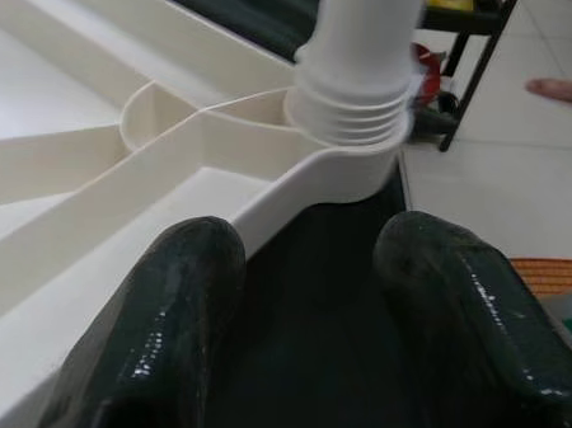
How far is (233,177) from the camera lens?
0.203 m

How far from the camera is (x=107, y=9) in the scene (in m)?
0.269

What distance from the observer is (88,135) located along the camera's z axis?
186 millimetres

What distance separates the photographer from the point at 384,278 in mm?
101

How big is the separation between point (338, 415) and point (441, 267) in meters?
0.089

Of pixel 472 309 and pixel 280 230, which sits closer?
pixel 472 309

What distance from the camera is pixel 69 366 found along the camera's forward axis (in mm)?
62

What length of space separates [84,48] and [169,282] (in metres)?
0.194

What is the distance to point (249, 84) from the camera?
23.1cm

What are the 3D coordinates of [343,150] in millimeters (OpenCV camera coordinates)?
(22, -24, 196)

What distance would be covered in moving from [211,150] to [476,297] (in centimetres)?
15.0

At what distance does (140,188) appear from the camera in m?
0.182

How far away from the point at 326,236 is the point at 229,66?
0.321 ft

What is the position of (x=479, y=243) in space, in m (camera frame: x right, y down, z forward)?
(0.028, 0.004, 0.077)

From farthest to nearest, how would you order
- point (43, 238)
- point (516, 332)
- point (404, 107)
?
point (404, 107)
point (43, 238)
point (516, 332)

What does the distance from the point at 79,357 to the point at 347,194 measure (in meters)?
0.154

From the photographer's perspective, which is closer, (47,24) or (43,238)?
(43,238)

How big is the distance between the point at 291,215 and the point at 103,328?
13.1 centimetres

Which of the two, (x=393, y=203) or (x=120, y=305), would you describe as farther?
(x=393, y=203)

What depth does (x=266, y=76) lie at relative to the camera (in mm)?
226

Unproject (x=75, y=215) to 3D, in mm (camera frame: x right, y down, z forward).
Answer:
(-67, 0, 163)

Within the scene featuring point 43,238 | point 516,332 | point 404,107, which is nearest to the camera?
point 516,332

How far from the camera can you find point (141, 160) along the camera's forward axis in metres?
0.179
